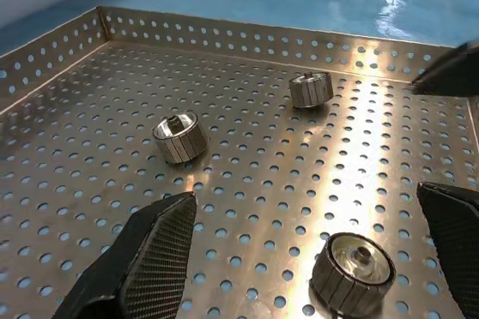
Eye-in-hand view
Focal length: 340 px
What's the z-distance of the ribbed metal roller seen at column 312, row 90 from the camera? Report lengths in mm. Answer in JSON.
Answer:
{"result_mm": 280}
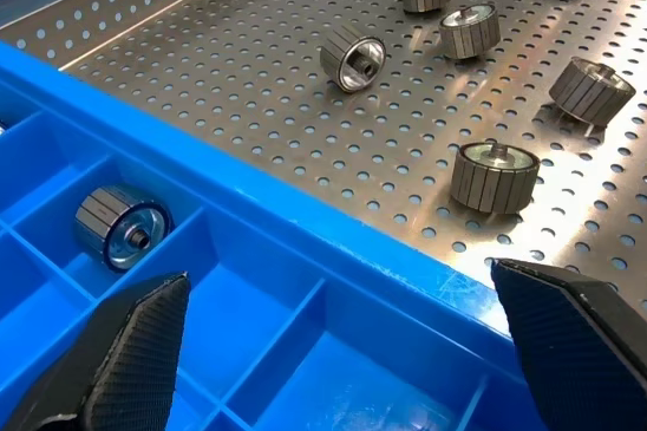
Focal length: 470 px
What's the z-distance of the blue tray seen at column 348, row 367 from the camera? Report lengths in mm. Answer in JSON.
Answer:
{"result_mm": 183}
